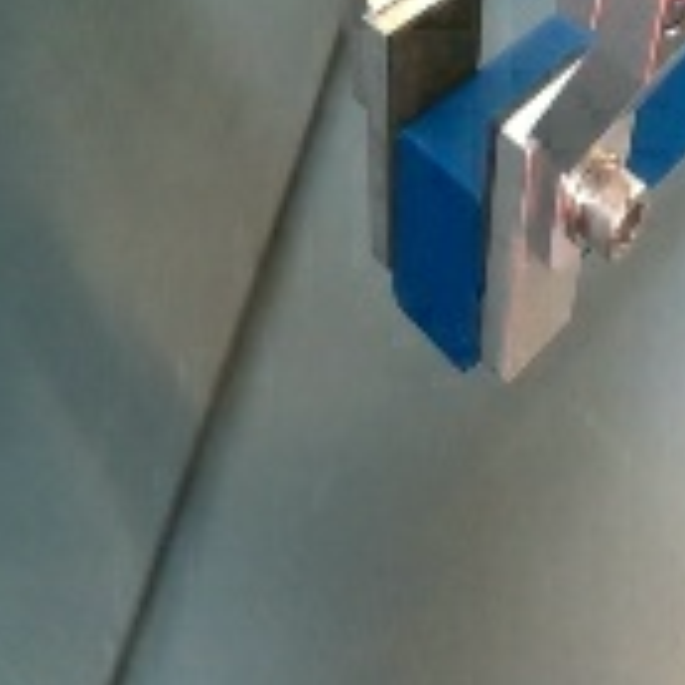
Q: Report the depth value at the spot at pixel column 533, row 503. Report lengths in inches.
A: 6.8 inches.
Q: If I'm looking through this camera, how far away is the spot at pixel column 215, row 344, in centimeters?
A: 18.9 centimeters.
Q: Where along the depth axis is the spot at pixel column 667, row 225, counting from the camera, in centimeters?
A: 21.9 centimeters.
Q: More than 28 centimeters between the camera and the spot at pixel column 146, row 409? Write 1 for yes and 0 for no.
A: 0
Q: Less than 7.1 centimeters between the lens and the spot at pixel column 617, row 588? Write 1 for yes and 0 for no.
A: 0
